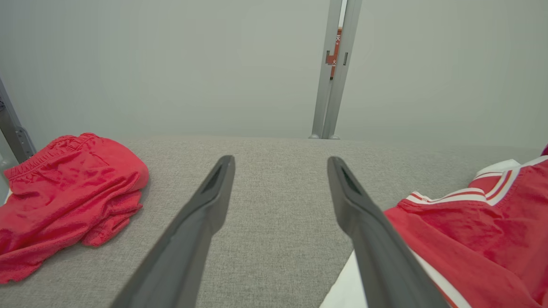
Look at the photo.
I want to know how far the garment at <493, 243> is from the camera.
22 cm
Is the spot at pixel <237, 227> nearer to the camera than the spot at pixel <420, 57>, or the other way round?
the spot at pixel <237, 227>
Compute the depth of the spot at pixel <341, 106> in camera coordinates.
71 cm
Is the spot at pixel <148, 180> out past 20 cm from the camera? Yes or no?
yes
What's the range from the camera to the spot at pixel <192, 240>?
7 cm
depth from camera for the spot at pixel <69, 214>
21 cm
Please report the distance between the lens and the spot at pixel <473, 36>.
62 cm
